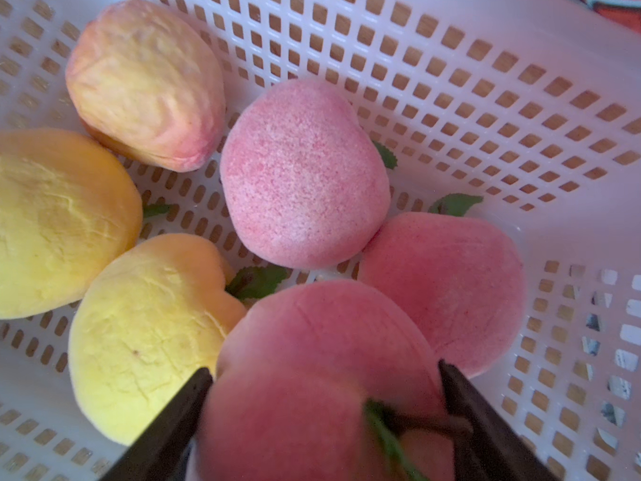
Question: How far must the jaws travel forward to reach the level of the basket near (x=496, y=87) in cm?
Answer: 7.1 cm more.

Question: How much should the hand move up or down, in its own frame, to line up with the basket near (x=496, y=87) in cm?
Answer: 6.9 cm up in the wrist view.

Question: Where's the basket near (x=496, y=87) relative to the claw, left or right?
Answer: right

